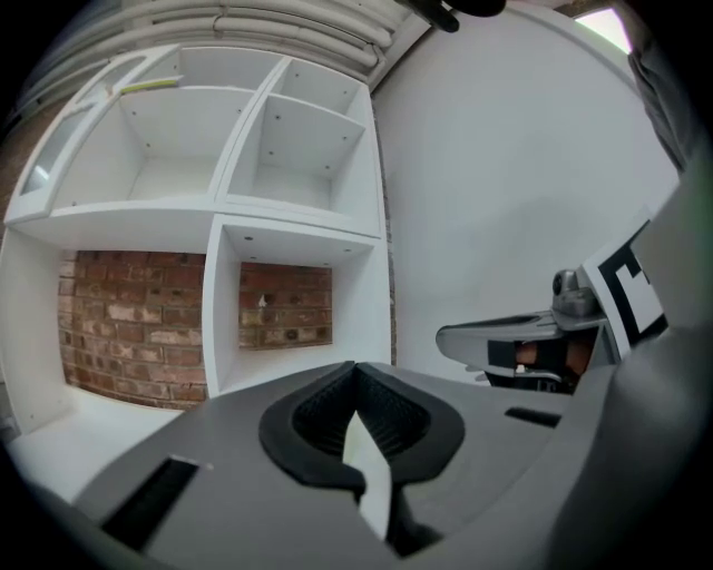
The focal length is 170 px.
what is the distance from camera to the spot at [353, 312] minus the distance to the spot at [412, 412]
33.0cm
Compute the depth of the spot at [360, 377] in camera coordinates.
9.7cm
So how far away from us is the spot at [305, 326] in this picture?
53.3cm
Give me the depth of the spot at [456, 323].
50.4cm
